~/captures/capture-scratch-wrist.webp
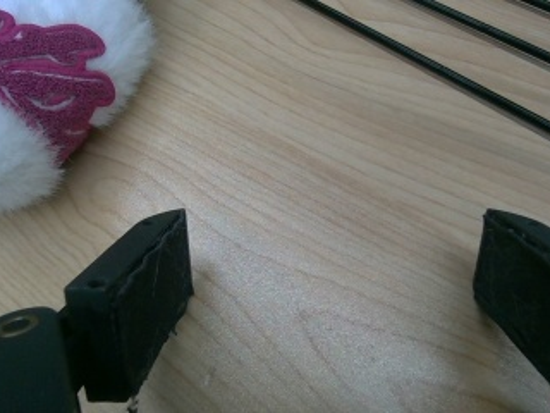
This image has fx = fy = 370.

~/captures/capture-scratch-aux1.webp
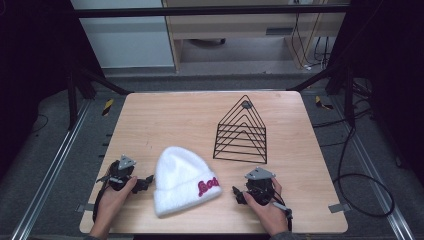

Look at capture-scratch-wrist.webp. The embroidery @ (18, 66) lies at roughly 0.109 meters from the camera.
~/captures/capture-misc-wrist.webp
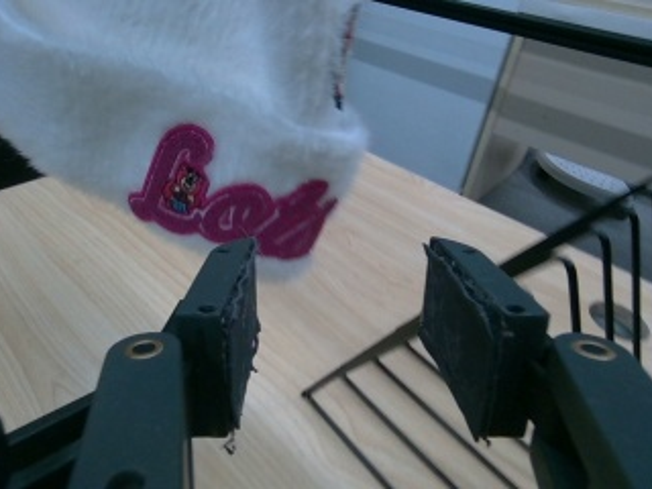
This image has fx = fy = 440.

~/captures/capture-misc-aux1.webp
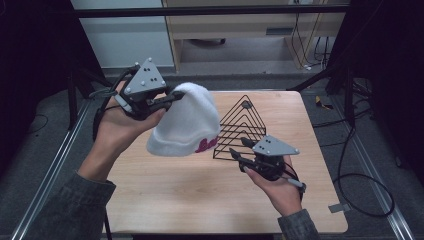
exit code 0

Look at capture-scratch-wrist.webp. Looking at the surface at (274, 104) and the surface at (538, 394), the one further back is the surface at (274, 104).
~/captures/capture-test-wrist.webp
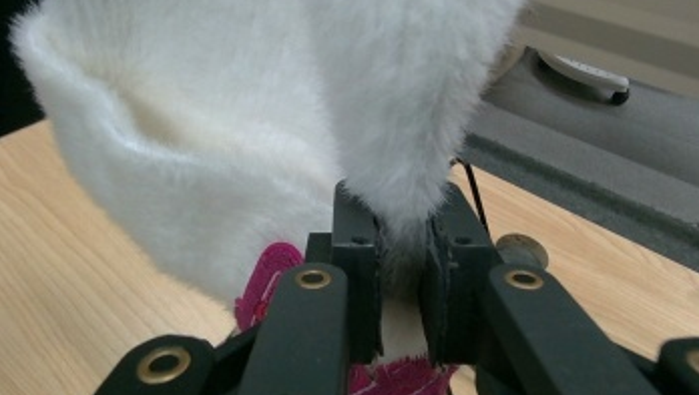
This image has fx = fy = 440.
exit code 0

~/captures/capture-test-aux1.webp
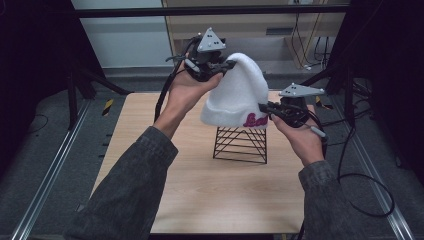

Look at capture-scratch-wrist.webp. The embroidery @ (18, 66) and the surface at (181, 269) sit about 0.077 meters from each other.
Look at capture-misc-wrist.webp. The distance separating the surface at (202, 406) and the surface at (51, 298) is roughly 0.351 meters.
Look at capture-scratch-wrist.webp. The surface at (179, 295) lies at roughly 0.088 meters from the camera.
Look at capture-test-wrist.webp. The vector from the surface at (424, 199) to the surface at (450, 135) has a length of 0.014 meters.
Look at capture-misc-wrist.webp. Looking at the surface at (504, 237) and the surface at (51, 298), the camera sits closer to the surface at (51, 298).
